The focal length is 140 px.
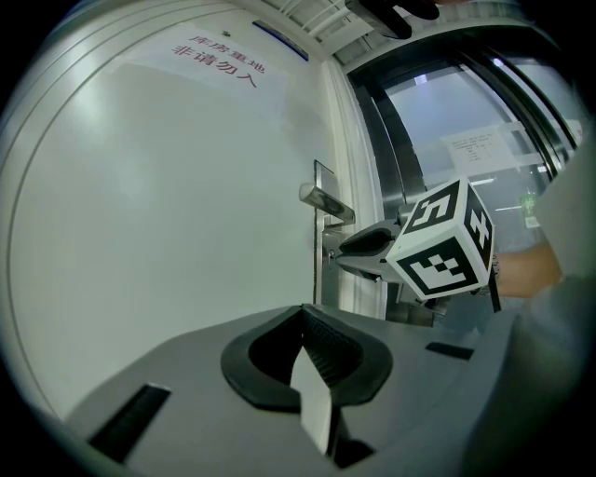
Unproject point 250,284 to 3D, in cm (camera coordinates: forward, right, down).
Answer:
(15.7, -5.5, 5.6)

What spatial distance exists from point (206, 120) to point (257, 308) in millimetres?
246

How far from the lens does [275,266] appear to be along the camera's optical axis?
0.182 meters

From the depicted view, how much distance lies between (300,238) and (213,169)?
151 millimetres

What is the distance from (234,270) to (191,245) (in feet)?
0.171

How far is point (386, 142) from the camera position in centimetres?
57.2

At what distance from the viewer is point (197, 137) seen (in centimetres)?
12.3

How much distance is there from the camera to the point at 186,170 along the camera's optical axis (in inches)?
4.60

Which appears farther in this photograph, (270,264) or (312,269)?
(312,269)

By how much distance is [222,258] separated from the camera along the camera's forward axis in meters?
0.138

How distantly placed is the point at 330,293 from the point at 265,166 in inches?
9.30

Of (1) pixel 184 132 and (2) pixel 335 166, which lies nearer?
(1) pixel 184 132

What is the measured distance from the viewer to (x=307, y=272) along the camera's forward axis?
22.0cm

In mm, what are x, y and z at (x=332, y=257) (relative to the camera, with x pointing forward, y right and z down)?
(253, 65, 38)

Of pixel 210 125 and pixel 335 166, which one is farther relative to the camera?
pixel 335 166

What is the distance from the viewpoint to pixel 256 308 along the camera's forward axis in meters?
0.157

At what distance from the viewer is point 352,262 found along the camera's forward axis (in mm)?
182
